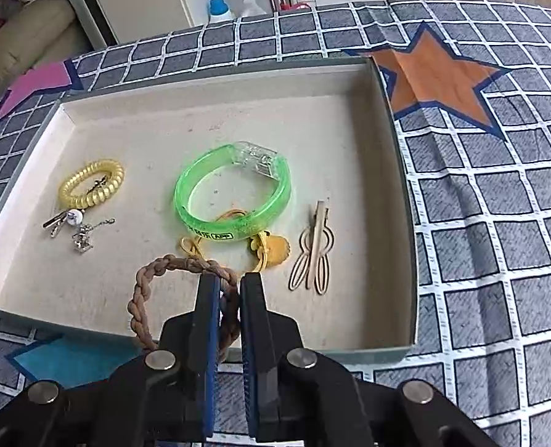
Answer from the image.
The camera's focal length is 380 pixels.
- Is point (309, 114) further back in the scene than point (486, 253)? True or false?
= True.
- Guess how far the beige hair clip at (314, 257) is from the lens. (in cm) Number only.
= 21.7
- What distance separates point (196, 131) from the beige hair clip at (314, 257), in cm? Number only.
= 14.7
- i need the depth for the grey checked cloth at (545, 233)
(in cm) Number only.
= 20.1
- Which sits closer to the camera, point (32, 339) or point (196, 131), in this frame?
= point (32, 339)
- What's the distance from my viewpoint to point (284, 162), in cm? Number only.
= 23.6
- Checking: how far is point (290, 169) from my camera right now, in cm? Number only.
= 25.8
